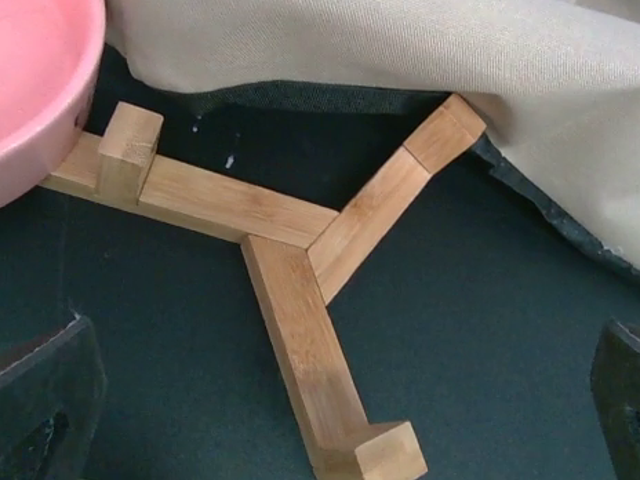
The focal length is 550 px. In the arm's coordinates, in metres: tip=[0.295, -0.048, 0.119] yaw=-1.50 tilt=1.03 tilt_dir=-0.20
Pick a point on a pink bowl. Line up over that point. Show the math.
Pink bowl: pixel (3, 18)
Spot straight below the gripper: (215, 413)
Offset right in the picture: about -0.097 m
Offset up in the picture: about 0.120 m
Picture right, in the arm's axes = (cos(yaw), sin(yaw)) = (cos(-1.50), sin(-1.50)) = (0.071, -0.997)
Picture up, in the arm's axes = (-sin(yaw), cos(yaw)) = (0.997, 0.071)
Move = offset right * picture right + offset up * picture up = -0.097 * (0.071, -0.997) + 0.120 * (0.997, 0.071) = (0.113, 0.105) m
New position = tip + move = (0.295, -0.048) + (0.113, 0.105) = (0.408, 0.057) m
Length of the move = sqrt(0.113^2 + 0.105^2) = 0.154 m
Lined up to begin with (within 0.02 m)? 0.154 >= 0.02, so no
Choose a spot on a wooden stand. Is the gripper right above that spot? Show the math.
Wooden stand: pixel (304, 248)
Spot straight below the gripper: (215, 413)
Offset right in the picture: about 0.024 m
Offset up in the picture: about 0.058 m
Picture right, in the arm's axes = (cos(yaw), sin(yaw)) = (cos(-1.50), sin(-1.50)) = (0.071, -0.997)
Picture up, in the arm's axes = (-sin(yaw), cos(yaw)) = (0.997, 0.071)
Move = offset right * picture right + offset up * picture up = 0.024 * (0.071, -0.997) + 0.058 * (0.997, 0.071) = (0.060, -0.020) m
New position = tip + move = (0.295, -0.048) + (0.060, -0.020) = (0.355, -0.068) m
Length of the move = sqrt(0.060^2 + (-0.020)^2) = 0.063 m
Lined up (within 0.02 m)? 0.063 >= 0.02, so no
